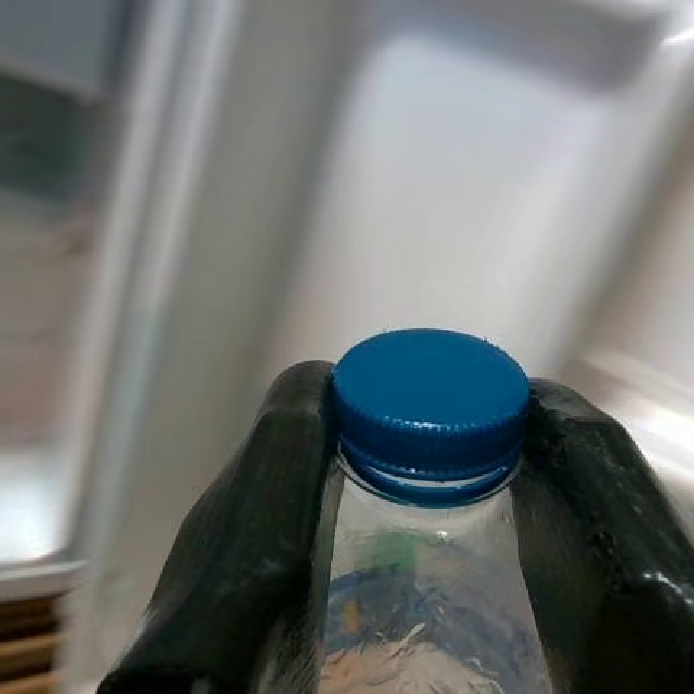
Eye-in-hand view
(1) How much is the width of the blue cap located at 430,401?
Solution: 2.5 cm.
